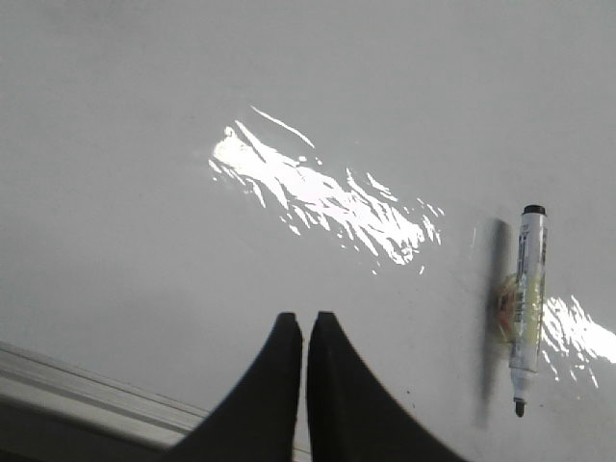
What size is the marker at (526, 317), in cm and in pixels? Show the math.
Physical span ≈ 13.0 cm
Edge pixels: (519, 416), (536, 205)
Span in the image = √((536 - 519)² + (416 - 205)²) = 212 px
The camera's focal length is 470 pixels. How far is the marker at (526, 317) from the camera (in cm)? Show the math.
Depth = focal length · physical span / span in the image = 470 · 13.0 / 212 = 28.8 cm
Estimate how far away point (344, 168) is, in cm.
27.5
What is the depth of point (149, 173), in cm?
22.4
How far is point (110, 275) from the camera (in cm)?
20.6
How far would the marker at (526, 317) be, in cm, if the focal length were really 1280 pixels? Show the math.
Depth = focal length · physical span / span in the image = 1280 · 13.0 / 212 = 78.5 cm
